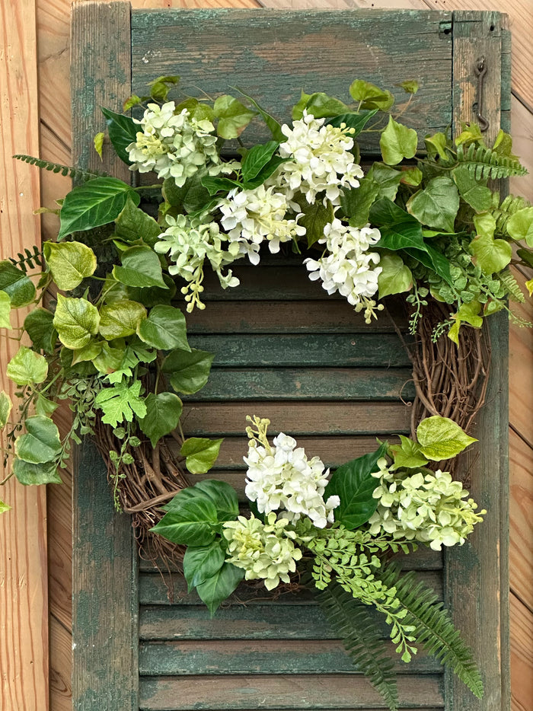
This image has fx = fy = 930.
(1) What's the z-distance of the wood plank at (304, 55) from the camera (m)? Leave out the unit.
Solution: 0.965
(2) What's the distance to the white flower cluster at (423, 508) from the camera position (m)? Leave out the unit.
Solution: 0.893
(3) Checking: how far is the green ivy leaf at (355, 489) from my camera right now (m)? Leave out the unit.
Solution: 0.920
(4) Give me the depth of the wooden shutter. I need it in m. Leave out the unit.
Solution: 0.976
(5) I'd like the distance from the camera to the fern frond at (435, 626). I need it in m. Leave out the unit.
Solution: 0.906
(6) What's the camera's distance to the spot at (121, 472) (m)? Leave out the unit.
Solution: 0.937
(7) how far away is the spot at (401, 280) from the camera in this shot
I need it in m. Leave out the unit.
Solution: 0.921
